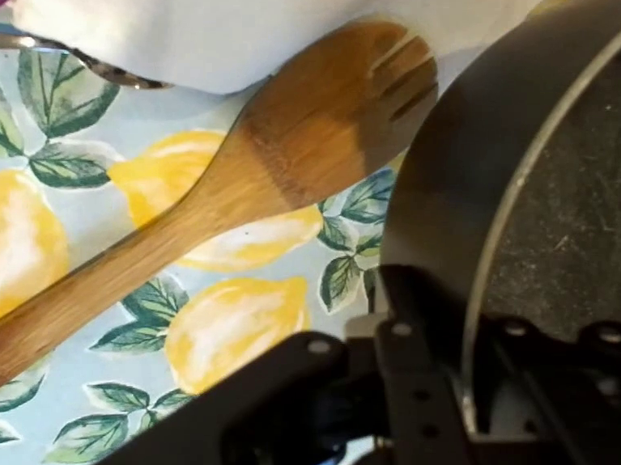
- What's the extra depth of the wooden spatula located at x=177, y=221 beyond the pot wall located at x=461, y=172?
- About 116 millimeters further away.
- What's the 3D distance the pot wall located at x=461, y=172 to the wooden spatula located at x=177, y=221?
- approx 149 millimeters
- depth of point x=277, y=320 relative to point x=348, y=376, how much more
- Close to 189 millimeters.
